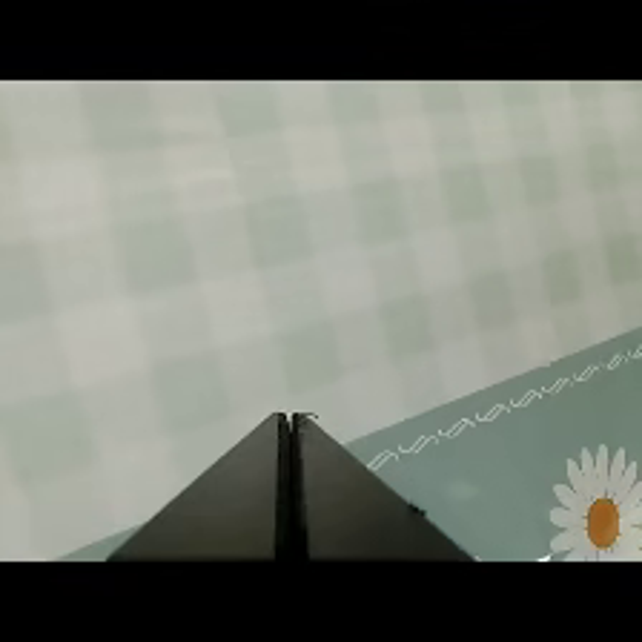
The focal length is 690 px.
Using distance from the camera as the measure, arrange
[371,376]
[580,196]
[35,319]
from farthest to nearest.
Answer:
[580,196] → [371,376] → [35,319]

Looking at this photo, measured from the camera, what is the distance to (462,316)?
486mm

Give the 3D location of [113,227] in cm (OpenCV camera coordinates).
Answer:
(-10.0, -5.6, 37.3)

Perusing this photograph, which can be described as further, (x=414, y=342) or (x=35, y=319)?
(x=414, y=342)

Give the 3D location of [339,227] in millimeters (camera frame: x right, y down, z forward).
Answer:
(26, -67, 442)

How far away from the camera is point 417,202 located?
0.474 metres

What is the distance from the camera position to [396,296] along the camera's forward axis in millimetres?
460

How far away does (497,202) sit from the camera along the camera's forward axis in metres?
0.510

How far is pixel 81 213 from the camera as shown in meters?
0.365

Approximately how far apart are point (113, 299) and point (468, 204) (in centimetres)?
26.6

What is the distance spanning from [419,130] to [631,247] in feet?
0.763

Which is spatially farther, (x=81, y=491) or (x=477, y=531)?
(x=477, y=531)

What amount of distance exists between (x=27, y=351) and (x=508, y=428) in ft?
1.088

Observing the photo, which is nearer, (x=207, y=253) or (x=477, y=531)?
(x=207, y=253)

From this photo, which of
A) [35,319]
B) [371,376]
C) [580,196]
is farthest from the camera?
[580,196]

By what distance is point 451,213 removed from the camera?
1.601 ft

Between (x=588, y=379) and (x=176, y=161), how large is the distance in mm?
361

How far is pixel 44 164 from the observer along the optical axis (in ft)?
1.175

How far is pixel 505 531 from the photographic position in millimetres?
488

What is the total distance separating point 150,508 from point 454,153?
319 mm

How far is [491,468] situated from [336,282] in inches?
6.99

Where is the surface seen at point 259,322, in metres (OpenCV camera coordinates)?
(-0.023, -0.006, 0.410)

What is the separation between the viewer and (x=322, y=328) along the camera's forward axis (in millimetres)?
431
